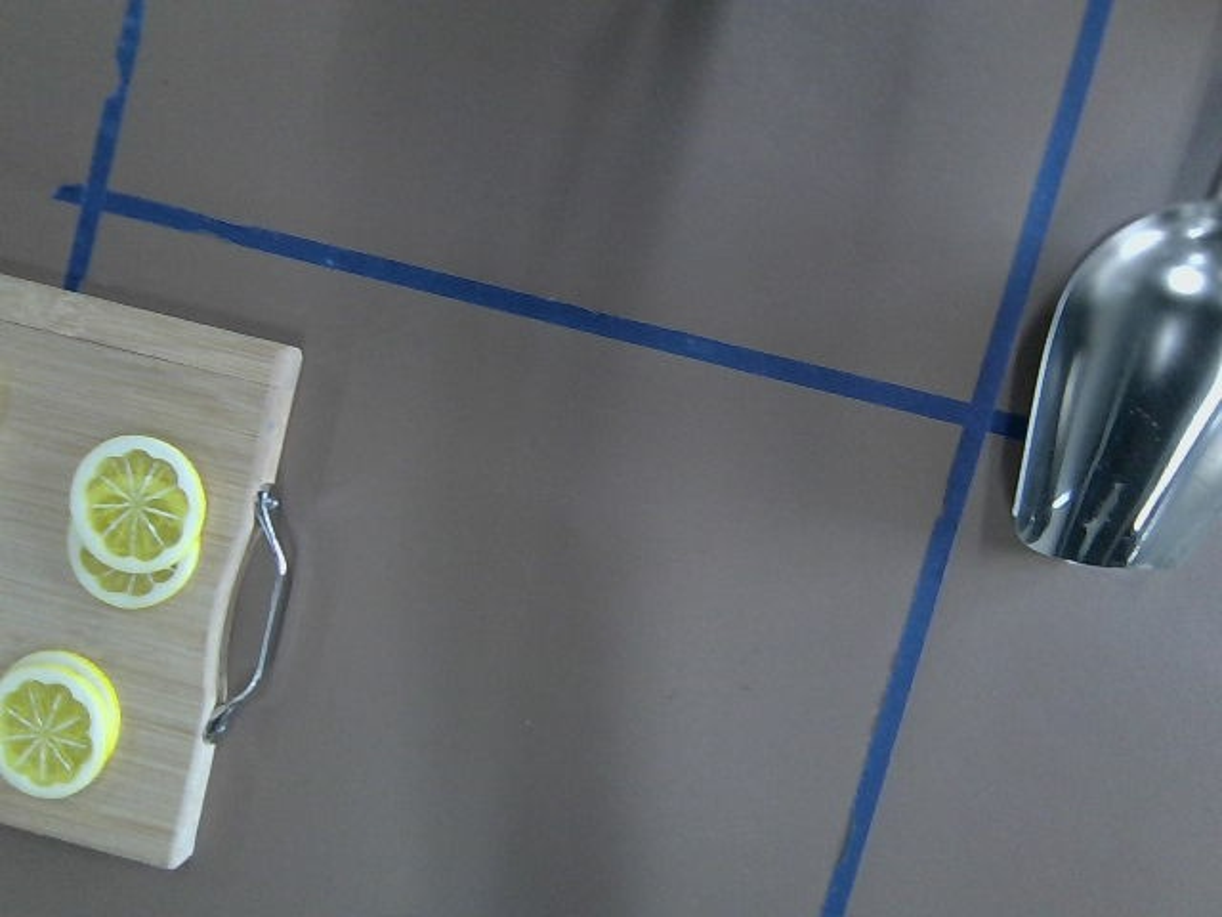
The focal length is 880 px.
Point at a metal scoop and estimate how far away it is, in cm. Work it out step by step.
Location: (1121, 457)
Endpoints: (1116, 232), (1116, 566)
Size in the image = 566 - 232 = 334 px
Real size: about 13.3 cm
Distance from the camera = focal length * real size / size in the image = 880 * 13.3 / 334 = 35.0 cm
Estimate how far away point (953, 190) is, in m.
0.37
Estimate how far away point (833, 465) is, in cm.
37.8
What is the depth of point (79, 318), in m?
0.38
